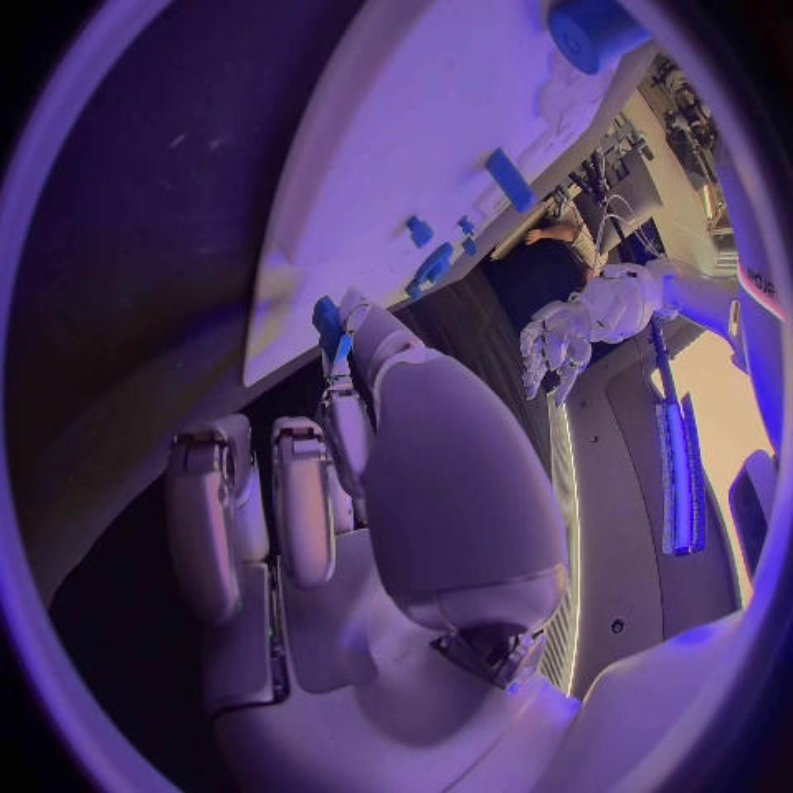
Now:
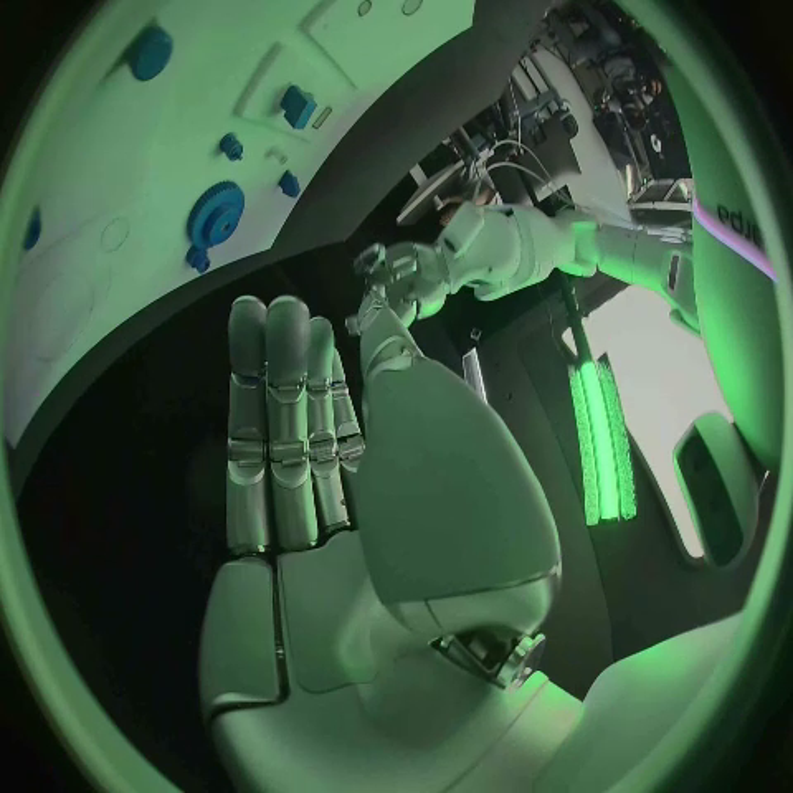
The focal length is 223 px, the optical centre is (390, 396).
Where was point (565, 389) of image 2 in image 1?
[651, 427]
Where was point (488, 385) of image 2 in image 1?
[572, 423]
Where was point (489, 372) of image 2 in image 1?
[574, 410]
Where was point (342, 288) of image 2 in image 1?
[449, 318]
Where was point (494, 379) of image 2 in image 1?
[580, 418]
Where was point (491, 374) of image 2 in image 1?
[576, 411]
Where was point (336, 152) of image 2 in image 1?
[492, 220]
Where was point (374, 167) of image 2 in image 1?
[504, 225]
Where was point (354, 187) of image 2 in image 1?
[487, 240]
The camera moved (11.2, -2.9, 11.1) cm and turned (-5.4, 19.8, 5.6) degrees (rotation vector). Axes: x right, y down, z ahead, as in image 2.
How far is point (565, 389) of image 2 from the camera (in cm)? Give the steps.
Same point in image 1: (651, 427)
Lens distortion: too large to triangulate
Depth ≈ 161.0 cm
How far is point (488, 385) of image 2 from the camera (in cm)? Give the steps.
Same point in image 1: (572, 423)
Lens distortion: too large to triangulate
Depth ≈ 254.3 cm
